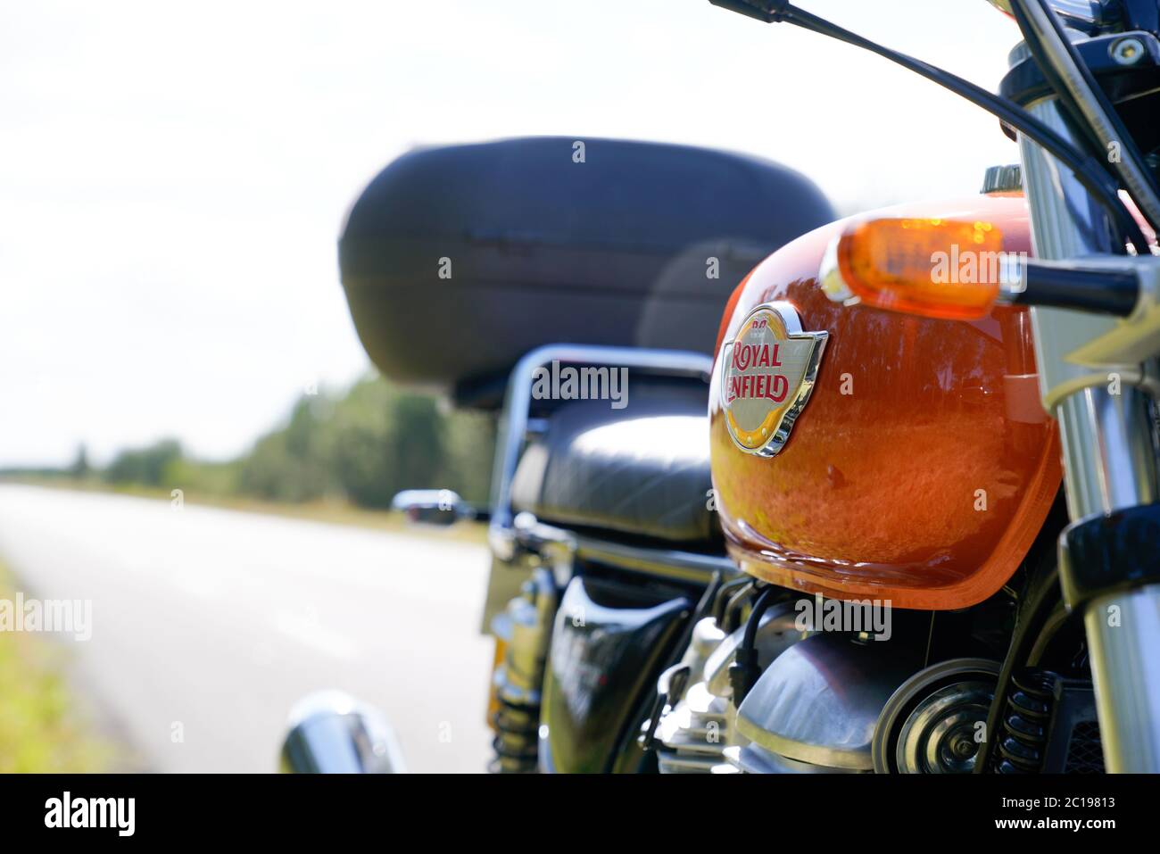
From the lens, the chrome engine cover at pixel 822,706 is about 1.012 m away.
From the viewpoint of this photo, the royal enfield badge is 1.020 m away.
